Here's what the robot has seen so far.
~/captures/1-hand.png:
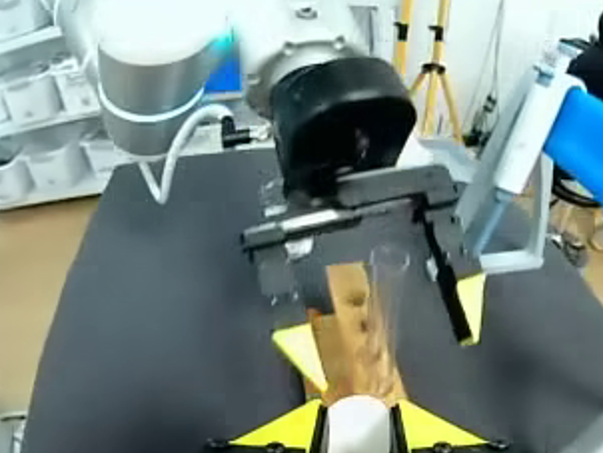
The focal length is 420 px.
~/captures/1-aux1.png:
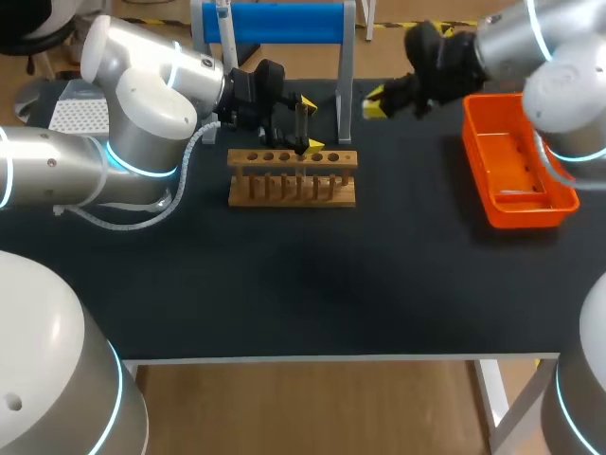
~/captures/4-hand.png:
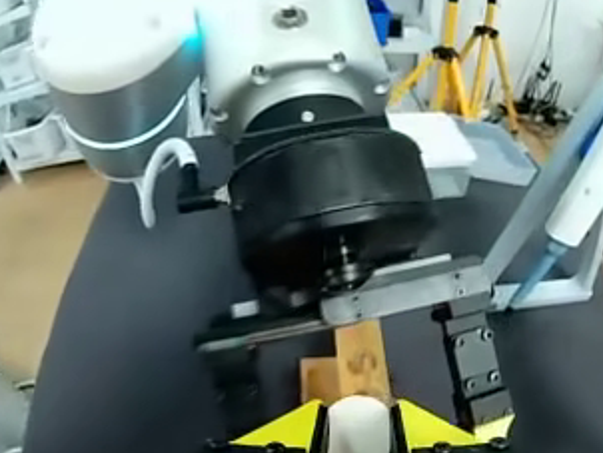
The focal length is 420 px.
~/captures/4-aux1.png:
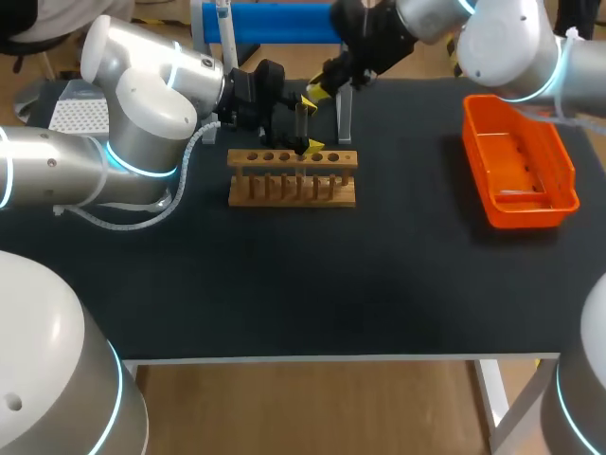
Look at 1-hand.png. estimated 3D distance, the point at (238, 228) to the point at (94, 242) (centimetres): 22.1
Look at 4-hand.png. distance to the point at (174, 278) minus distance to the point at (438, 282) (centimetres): 31.4
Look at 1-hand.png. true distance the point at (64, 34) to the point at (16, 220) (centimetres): 212.3
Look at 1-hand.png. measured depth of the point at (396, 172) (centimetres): 24.9
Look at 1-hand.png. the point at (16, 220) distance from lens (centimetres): 202.4
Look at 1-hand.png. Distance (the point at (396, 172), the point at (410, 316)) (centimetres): 24.8
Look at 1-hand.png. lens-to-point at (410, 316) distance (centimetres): 44.9
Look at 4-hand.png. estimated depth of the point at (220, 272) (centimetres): 48.3
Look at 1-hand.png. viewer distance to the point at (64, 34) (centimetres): 40.4
